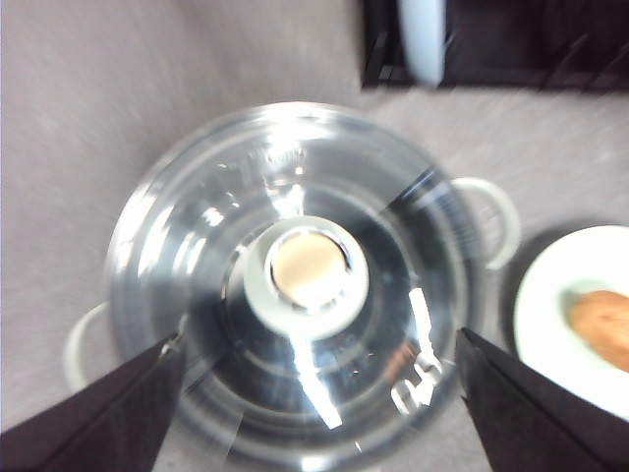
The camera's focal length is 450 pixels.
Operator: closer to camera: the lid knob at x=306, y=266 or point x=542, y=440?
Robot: Point x=542, y=440.
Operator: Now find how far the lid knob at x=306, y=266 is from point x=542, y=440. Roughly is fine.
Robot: 16 centimeters.
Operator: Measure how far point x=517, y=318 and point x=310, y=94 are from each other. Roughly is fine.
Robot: 31 centimeters.
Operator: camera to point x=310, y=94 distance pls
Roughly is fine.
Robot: 47 centimeters.
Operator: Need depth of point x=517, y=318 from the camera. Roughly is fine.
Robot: 43 centimeters.
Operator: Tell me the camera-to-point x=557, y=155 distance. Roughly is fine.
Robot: 48 centimeters.
